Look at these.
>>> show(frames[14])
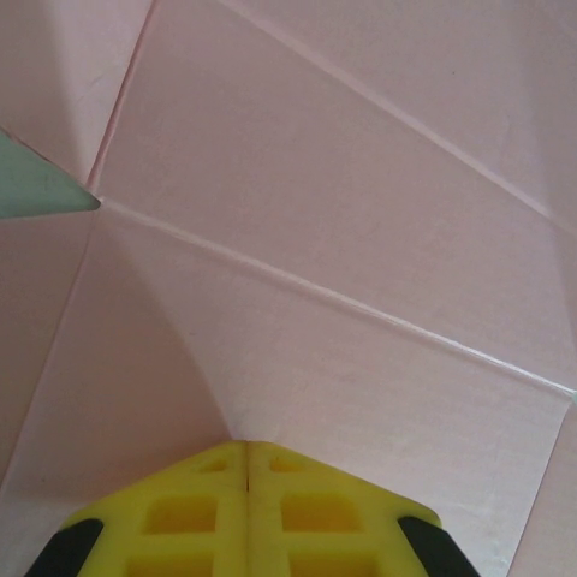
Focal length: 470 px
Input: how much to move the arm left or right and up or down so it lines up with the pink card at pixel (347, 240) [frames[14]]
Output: right: 2.1 cm, up: 3.8 cm
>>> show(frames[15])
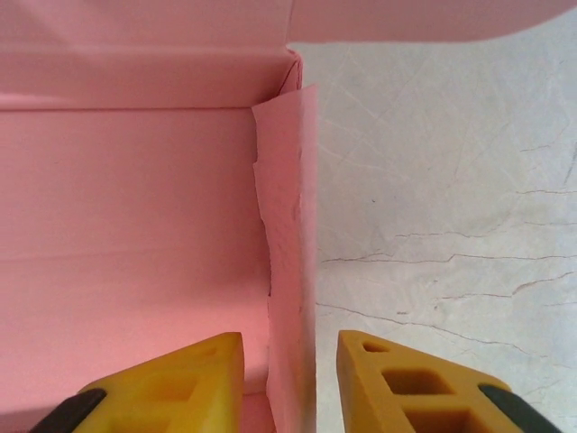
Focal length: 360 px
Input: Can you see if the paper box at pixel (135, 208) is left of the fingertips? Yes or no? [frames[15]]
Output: yes
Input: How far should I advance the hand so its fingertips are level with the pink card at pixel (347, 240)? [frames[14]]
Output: about 2.5 cm
